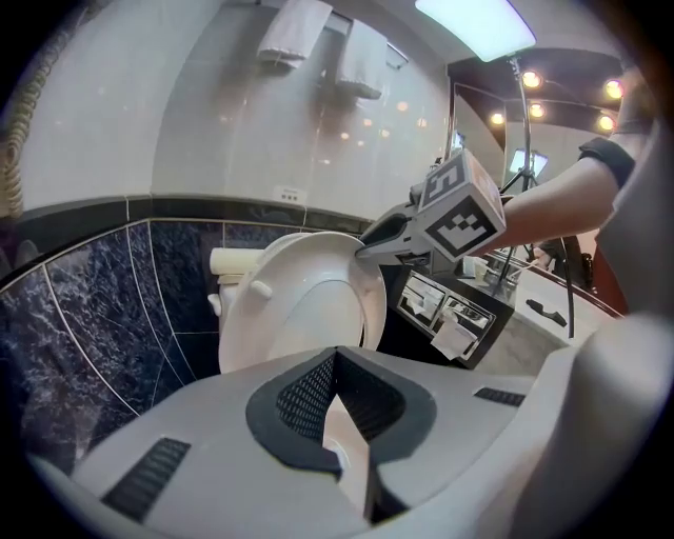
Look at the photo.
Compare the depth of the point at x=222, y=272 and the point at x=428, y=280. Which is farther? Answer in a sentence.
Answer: The point at x=428, y=280 is farther.
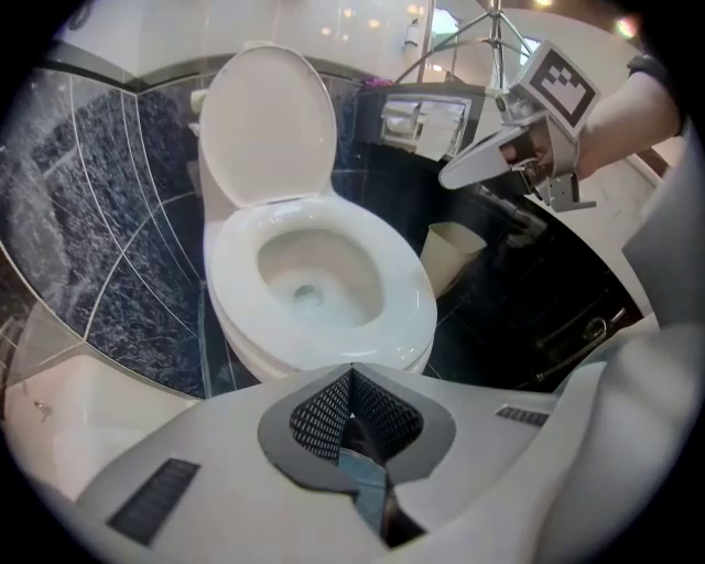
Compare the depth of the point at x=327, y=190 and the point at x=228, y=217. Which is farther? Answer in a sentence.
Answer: The point at x=327, y=190 is farther.
